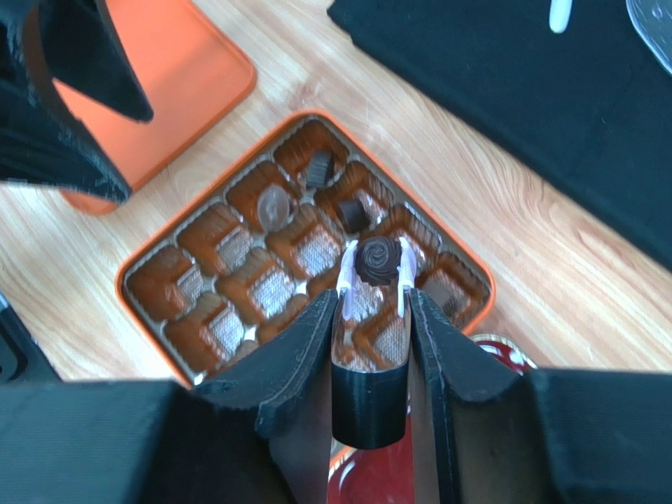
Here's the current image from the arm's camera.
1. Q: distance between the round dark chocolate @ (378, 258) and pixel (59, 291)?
Roughly 33.0 cm.
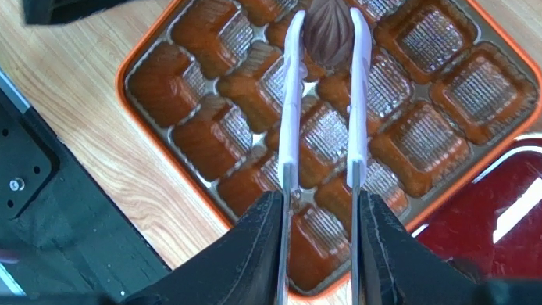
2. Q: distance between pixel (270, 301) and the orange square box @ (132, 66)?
Roughly 22.6 cm.
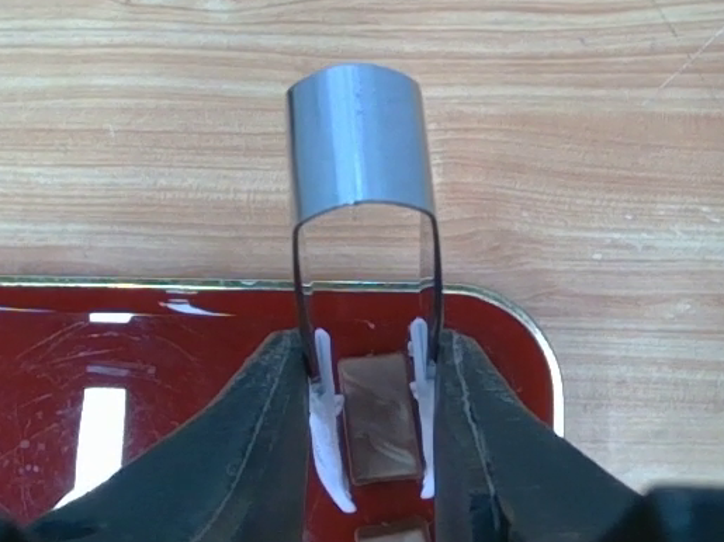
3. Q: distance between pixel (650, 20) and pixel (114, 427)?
Roughly 20.1 cm.
